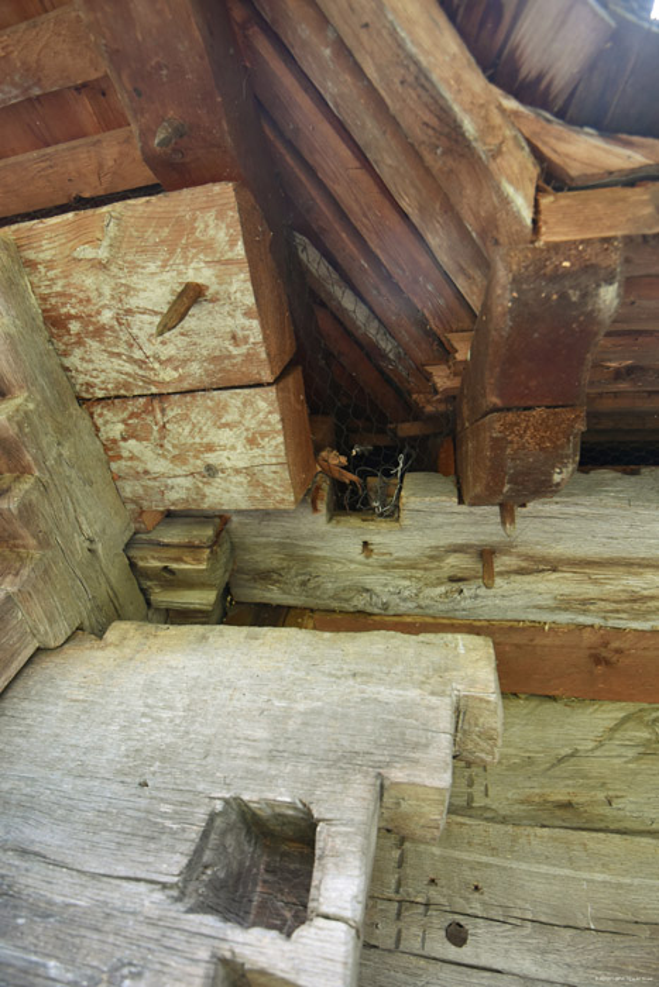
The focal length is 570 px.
Q1. What depth does the camera see the spot at pixel (562, 384) at? A rough figure will do.
A1. The depth is 70 centimetres.

Q2. Depth reading at the reddish brown timber seen at (352, 253)? A rough figure will do.
A2. 90 centimetres, roughly.

Q3. What's the camera's distance to the squared timber block seen at (146, 278)? A rough figure will do.
A3. 74 centimetres or so.

Q4. From the camera, how far is the spot at pixel (267, 678)? A rough figure will do.
A4. 76 centimetres or so.

Q5. Calculate the distance from the reddish brown timber seen at (352, 253) to the squared timber block seen at (146, 278). A rough figure will do.
A5. Somewhere around 33 centimetres.

Q6. Depth of the spot at pixel (62, 470) from the viewer? A rough figure will do.
A6. Around 84 centimetres.

